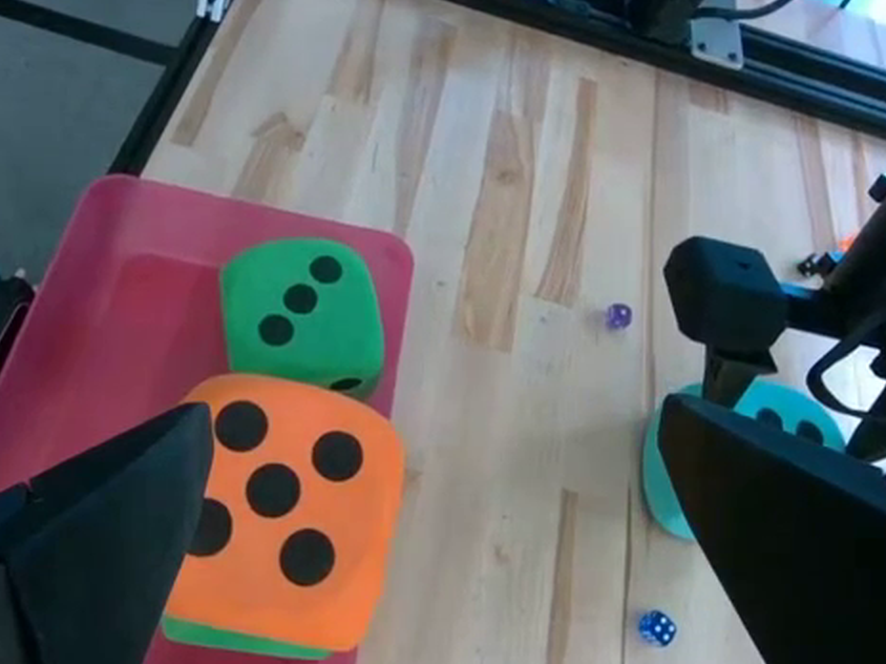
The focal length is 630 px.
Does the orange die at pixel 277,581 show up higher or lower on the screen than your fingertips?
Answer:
In the frame, the orange die at pixel 277,581 appears lower than the fingertips.
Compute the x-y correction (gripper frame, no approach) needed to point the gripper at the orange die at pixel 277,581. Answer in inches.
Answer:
Go 1.8 inches left and 3.2 inches down.
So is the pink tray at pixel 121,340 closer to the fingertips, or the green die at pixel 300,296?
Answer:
Closest is the green die.
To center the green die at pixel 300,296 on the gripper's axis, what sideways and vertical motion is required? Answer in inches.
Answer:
Shift 2.2 inches left and 1.5 inches down.
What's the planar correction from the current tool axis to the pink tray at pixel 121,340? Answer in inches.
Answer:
Shift 6.8 inches left and 3.2 inches down.
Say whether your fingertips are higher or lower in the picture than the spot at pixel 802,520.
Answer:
The fingertips are higher in the picture.
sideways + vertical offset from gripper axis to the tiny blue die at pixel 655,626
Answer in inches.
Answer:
It's 5.4 inches right and 8.8 inches down.
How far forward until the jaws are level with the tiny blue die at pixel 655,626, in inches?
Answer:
That'd be 6.8 inches.
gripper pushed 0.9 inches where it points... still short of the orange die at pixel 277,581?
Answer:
Yep
